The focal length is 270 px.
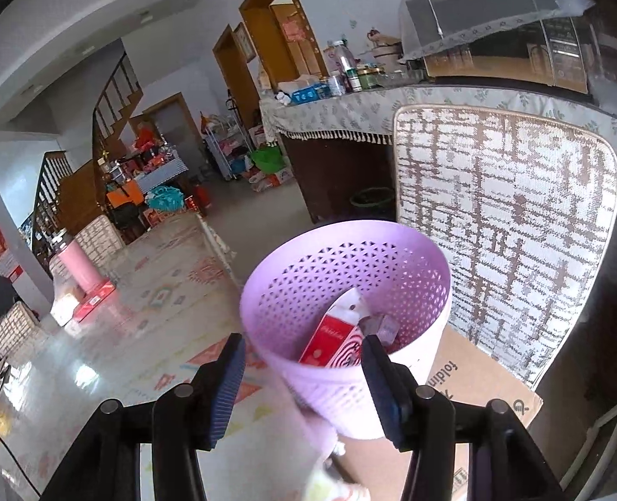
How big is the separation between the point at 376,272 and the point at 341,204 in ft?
4.34

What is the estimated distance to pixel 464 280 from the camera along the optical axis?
1.411 feet

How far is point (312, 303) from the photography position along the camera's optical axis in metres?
0.37

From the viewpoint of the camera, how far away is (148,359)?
266 mm

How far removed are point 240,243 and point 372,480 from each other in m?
2.03

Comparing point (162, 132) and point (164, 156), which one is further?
point (162, 132)

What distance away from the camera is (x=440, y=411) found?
0.200ft

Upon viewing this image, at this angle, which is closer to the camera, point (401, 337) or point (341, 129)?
point (401, 337)

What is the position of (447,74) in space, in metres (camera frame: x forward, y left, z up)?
(0.573, -0.410, 0.528)

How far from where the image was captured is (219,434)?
64mm

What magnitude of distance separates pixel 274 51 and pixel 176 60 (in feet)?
9.47

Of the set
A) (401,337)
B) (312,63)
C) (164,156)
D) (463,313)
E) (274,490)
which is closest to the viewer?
(274,490)

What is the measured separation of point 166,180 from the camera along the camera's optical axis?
265.8 centimetres

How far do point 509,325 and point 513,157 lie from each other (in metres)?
0.28

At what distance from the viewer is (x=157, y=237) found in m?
0.64

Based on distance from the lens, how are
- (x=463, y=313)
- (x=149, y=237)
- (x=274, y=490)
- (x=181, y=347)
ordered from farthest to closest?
(x=149, y=237) → (x=463, y=313) → (x=181, y=347) → (x=274, y=490)

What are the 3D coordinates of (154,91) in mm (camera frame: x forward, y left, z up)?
(3607, 2789, 3001)

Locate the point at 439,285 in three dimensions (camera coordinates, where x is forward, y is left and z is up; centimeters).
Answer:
(25.6, -14.0, -3.6)

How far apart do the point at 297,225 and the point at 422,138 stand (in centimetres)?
168.3

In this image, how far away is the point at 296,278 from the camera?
350mm

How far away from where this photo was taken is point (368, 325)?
14.54 inches

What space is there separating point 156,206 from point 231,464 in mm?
2734

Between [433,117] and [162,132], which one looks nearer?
[433,117]
